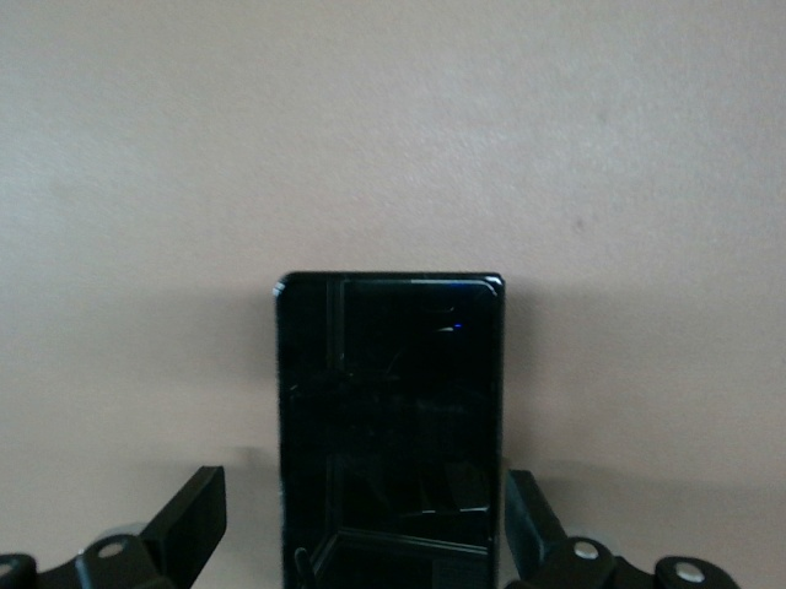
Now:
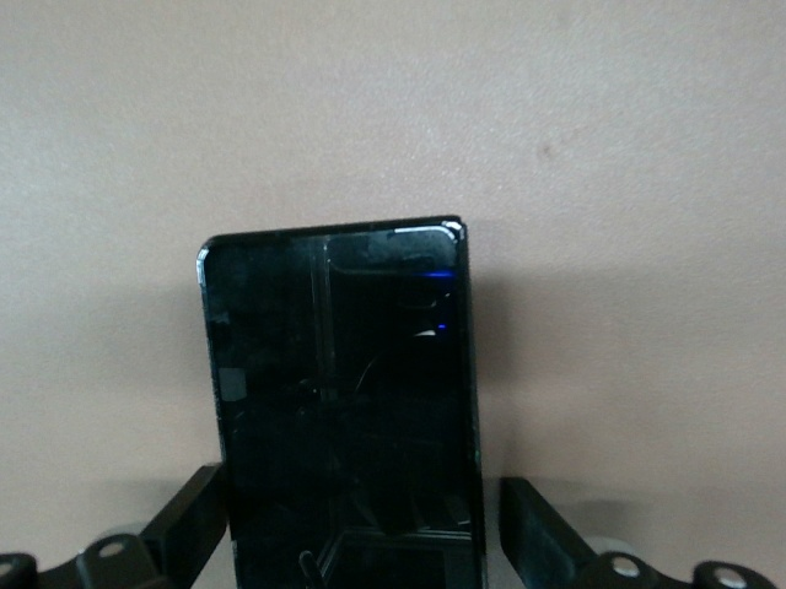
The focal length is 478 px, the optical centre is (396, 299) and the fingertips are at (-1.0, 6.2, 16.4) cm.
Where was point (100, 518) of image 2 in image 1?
[124, 495]
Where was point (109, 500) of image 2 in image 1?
[136, 479]
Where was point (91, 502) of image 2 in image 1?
[119, 480]
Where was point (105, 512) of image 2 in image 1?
[129, 490]
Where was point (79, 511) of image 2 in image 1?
[107, 487]
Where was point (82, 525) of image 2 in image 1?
[109, 501]
